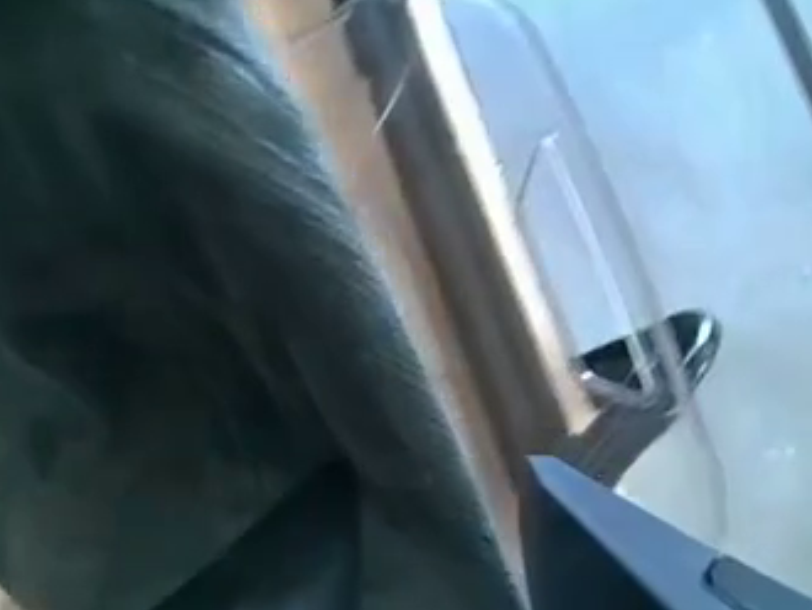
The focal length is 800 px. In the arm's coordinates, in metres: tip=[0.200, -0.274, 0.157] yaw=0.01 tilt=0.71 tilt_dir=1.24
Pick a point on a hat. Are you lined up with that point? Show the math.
Hat: at (67, 298)
Going straight down, the gripper lands at: (268, 552)
Error right in the picture: about -0.053 m
Error up in the picture: about 0.026 m
Picture right, in the arm's axes = (cos(yaw), sin(yaw)) = (cos(0.01), sin(0.01)) = (1.000, 0.010)
Picture up, in the arm's axes = (-sin(yaw), cos(yaw)) = (-0.010, 1.000)
Move = error right * picture right + error up * picture up = -0.053 * (1.000, 0.010) + 0.026 * (-0.010, 1.000) = (-0.053, 0.025) m
Goal = tip + move = (0.200, -0.274) + (-0.053, 0.025) = (0.147, -0.249) m
Length of the move = sqrt((-0.053)^2 + 0.025^2) = 0.059 m
Lined up (within 0.02 m)? 0.059 >= 0.02, so no
